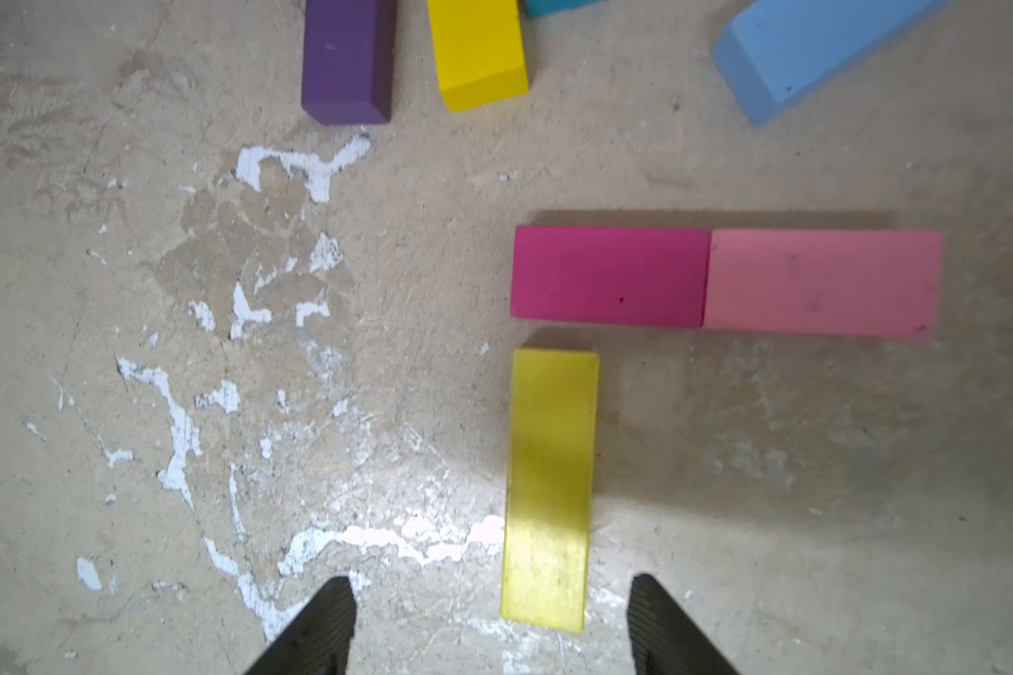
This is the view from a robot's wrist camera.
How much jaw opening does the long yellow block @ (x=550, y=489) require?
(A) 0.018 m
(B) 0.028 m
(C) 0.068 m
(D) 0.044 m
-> B
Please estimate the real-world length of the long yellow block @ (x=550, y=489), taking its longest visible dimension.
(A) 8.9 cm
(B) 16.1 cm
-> A
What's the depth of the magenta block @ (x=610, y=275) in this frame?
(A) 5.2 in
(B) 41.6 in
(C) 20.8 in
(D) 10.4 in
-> A
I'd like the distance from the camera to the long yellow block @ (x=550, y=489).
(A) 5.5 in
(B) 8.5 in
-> A
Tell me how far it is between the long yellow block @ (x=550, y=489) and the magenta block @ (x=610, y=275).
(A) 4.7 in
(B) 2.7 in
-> B
